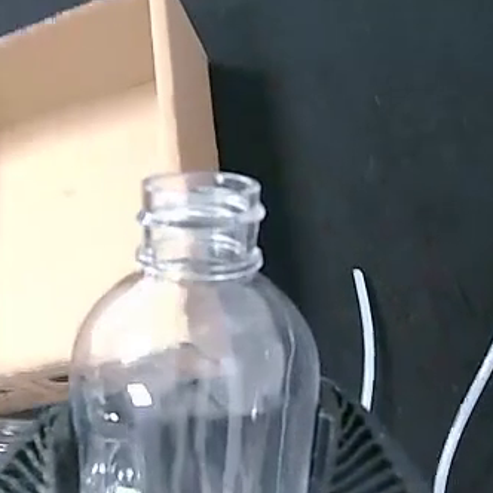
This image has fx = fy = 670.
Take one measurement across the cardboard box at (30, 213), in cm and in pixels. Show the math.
Physical span ≈ 17.1 cm
Edge pixels: (5, 412), (56, 17)
Span in pixels = sqrt((56 - 5)^2 + (412 - 17)^2) = 398 px
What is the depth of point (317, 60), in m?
0.30
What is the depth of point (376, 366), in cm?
24.3
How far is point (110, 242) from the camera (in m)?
0.31
